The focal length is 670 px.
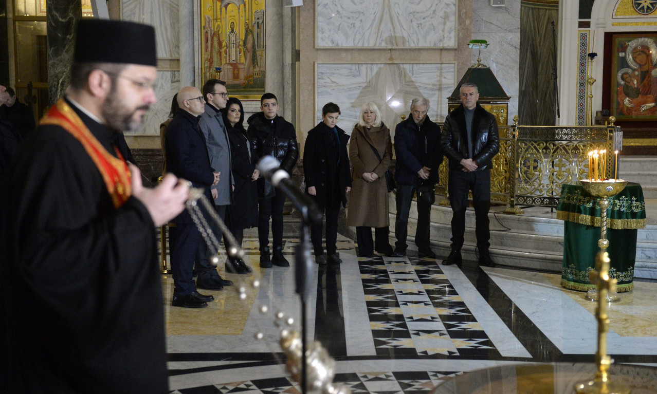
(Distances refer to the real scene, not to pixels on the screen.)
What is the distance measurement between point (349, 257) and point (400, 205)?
783mm

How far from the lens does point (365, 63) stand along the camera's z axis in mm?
9781

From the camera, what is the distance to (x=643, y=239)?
6414 mm

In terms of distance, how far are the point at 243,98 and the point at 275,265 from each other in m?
4.54

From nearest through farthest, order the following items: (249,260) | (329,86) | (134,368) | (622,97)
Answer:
(134,368)
(249,260)
(329,86)
(622,97)

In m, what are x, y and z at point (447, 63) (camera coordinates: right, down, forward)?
(1.73, -1.95, 9.73)

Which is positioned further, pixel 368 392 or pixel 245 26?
pixel 245 26

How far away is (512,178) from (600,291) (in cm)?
559

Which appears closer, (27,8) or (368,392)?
(368,392)

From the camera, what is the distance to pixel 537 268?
6676 mm

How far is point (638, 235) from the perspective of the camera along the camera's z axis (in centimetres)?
643

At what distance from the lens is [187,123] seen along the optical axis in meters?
4.92

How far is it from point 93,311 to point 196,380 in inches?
82.9

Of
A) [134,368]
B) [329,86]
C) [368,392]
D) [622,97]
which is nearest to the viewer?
[134,368]

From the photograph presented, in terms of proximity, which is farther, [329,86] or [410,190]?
[329,86]

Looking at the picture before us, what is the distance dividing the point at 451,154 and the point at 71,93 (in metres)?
5.15

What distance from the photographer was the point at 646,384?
2.36 meters

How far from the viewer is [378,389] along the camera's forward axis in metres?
3.45

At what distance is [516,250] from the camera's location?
22.3ft

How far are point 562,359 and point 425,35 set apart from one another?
21.8ft

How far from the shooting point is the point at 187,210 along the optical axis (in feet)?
16.0

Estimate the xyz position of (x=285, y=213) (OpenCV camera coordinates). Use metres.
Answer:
(-0.60, 0.24, 9.34)

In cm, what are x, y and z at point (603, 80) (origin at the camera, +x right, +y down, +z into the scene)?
(533, -226, 1296)
